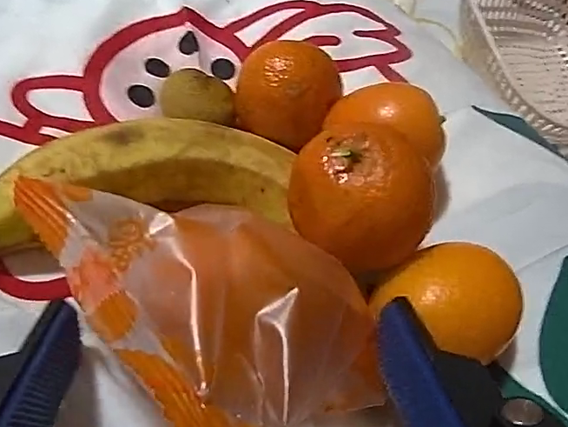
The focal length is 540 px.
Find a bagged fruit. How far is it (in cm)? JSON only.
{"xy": [221, 297], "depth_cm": 9.3}
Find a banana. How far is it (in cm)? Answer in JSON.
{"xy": [142, 163], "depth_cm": 14.9}
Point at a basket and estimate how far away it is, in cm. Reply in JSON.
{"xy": [552, 41], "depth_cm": 39.7}
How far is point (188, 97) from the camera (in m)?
0.184
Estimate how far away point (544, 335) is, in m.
0.135
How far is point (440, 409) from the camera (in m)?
0.076
